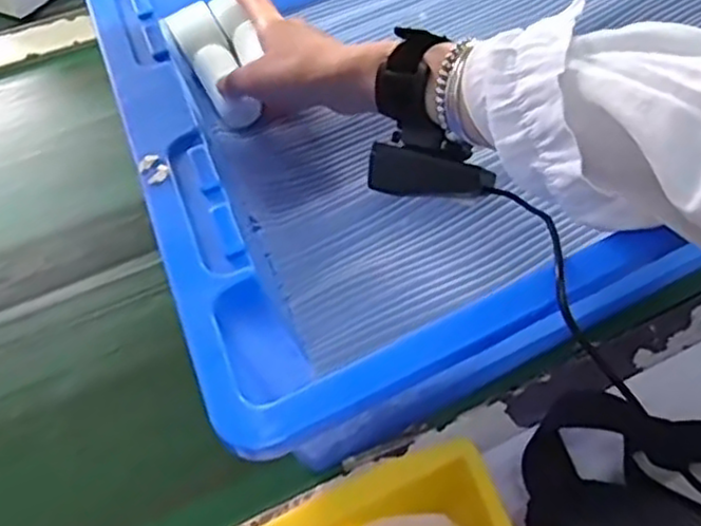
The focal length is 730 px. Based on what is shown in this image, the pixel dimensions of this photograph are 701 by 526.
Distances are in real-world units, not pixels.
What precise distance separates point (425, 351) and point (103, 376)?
222 millimetres

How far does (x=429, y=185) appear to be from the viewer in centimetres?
41.7

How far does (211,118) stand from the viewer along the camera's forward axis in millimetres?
521

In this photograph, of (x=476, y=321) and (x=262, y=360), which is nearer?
(x=476, y=321)

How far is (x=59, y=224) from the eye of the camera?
0.506m

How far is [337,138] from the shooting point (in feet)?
1.646

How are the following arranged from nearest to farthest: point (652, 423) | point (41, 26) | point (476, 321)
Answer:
point (476, 321) → point (652, 423) → point (41, 26)

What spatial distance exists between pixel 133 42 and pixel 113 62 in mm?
18

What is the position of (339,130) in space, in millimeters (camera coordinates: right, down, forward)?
(-6, -93, 504)

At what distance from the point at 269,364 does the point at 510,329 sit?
12.7cm

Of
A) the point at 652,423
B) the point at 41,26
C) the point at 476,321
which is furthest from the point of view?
the point at 41,26

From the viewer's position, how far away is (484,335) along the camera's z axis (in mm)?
308

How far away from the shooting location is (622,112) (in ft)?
0.910

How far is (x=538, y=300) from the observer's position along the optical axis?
307 mm

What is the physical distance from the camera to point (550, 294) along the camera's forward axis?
307 millimetres

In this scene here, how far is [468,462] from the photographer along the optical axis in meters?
0.314

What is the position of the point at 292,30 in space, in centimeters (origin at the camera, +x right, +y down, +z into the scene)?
(-3.7, -15.3, 46.6)

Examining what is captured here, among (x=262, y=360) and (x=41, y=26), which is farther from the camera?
(x=41, y=26)

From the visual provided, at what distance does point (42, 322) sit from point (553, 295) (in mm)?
311

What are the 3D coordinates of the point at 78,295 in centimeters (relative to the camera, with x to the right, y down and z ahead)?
(-15.9, 1.4, 47.9)

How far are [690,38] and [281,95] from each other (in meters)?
0.245

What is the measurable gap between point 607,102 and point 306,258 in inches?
8.65
